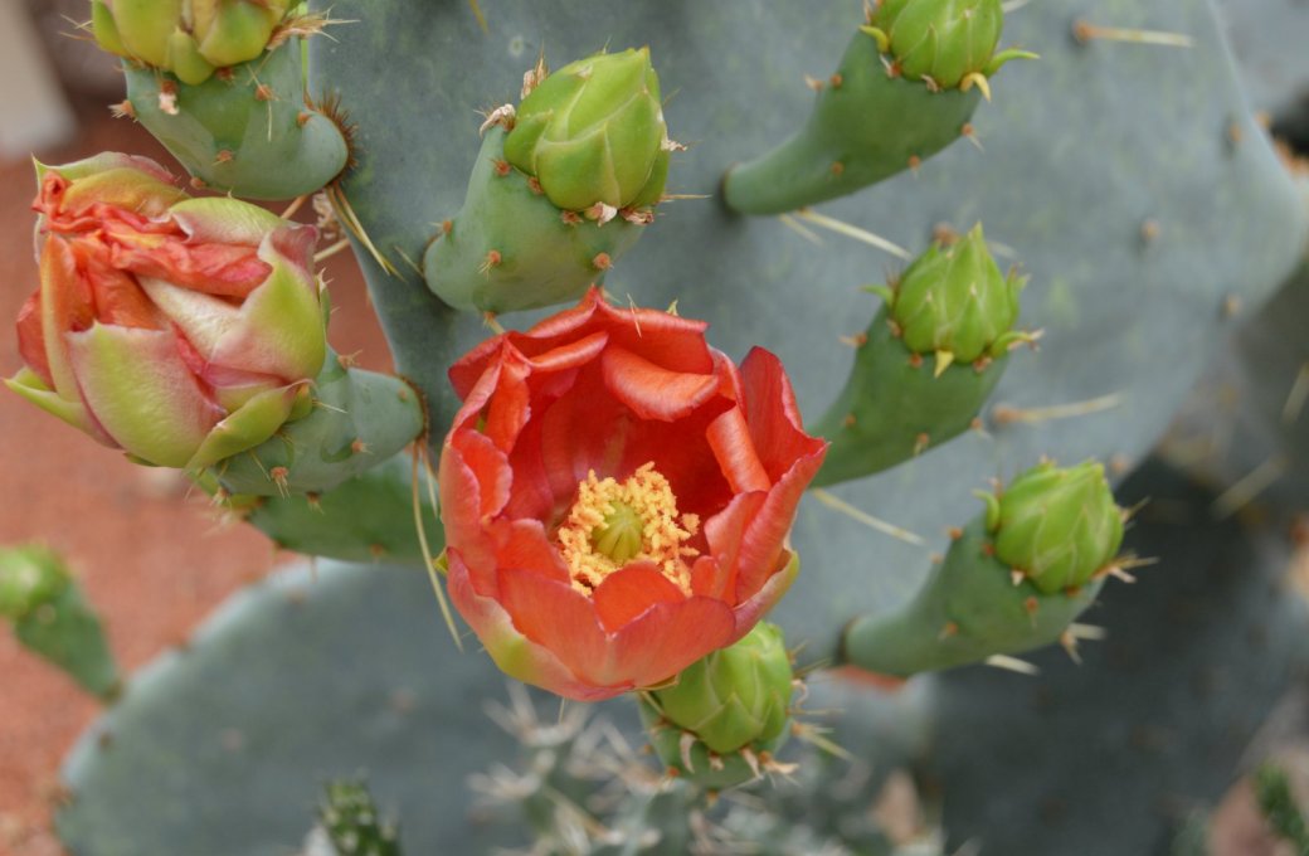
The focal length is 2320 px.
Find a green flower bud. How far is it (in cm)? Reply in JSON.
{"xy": [594, 134], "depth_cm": 36.2}
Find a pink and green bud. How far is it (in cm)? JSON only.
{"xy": [168, 316], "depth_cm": 34.4}
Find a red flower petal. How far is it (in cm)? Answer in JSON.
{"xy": [774, 525], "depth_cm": 35.7}
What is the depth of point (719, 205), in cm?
48.9
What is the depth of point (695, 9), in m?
0.474
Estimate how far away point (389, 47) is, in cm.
42.3
